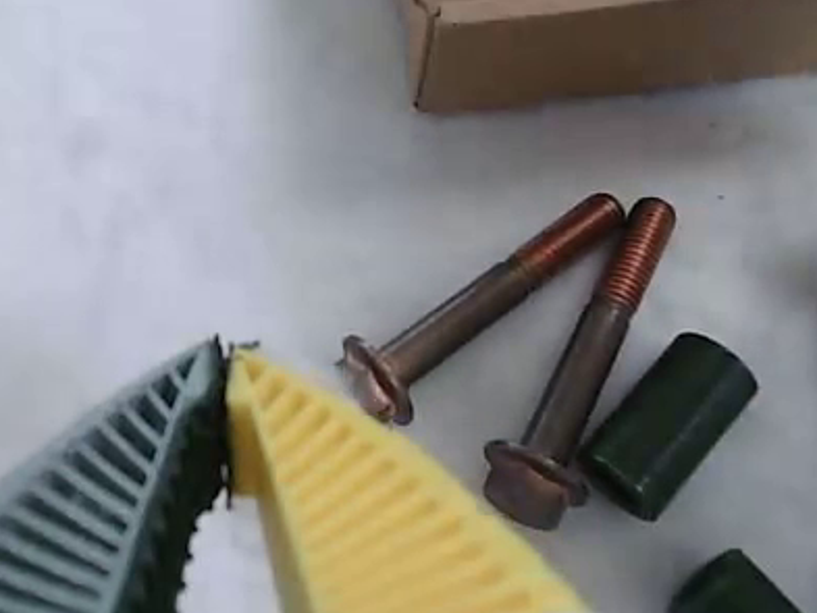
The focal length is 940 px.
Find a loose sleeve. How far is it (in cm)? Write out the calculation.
Location: (672, 424)
Endpoints: (609, 494), (729, 351)
Apparent size = √((729 − 609)² + (494 − 351)²) = 187 px
Physical size ≈ 3.7 cm
Depth = focal length × physical size ÷ apparent size = 940 × 3.7 ÷ 187 = 18.6 cm
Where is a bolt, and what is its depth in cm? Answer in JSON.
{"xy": [485, 304], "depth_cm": 20.0}
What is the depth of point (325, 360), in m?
0.20
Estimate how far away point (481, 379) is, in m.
0.20
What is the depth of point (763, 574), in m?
0.17
